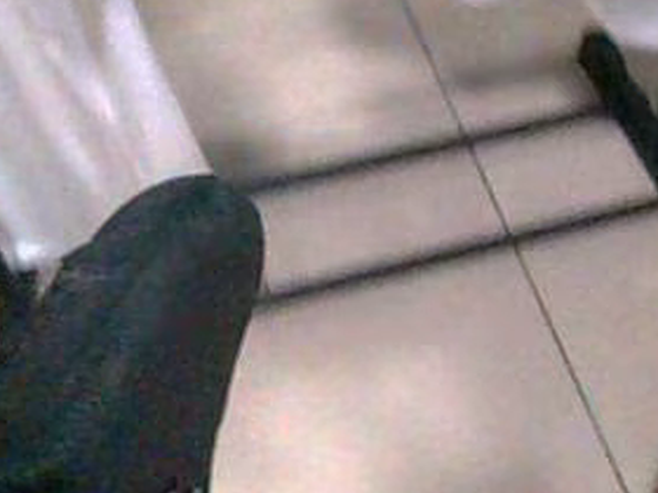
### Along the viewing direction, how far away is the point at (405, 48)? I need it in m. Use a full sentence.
The estimated depth of the point at (405, 48) from the camera is 1.098 m.

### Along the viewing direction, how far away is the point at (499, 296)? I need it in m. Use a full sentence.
The estimated depth of the point at (499, 296) from the camera is 0.866 m.

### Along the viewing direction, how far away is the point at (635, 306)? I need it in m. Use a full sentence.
The estimated depth of the point at (635, 306) from the camera is 0.842 m.

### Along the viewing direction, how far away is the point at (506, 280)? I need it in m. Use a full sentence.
The estimated depth of the point at (506, 280) from the camera is 0.875 m.

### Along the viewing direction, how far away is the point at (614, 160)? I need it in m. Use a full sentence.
The estimated depth of the point at (614, 160) from the camera is 0.938 m.

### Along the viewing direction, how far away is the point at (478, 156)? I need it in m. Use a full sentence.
The estimated depth of the point at (478, 156) from the camera is 0.968 m.

